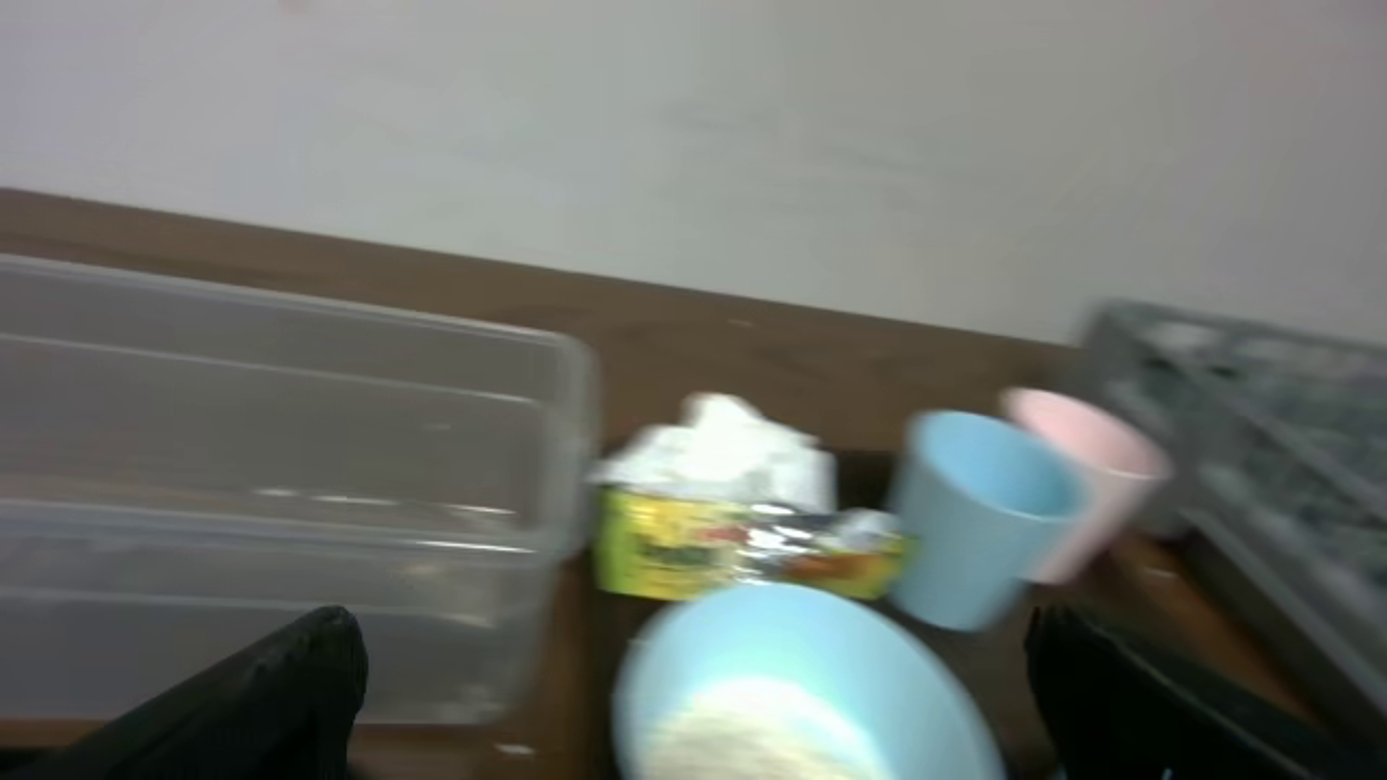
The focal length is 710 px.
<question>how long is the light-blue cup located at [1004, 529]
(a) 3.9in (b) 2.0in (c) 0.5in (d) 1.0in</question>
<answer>a</answer>
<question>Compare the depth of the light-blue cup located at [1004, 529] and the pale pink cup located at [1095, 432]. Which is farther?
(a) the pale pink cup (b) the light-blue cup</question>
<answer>a</answer>
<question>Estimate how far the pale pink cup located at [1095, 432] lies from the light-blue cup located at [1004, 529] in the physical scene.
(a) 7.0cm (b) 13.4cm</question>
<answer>b</answer>
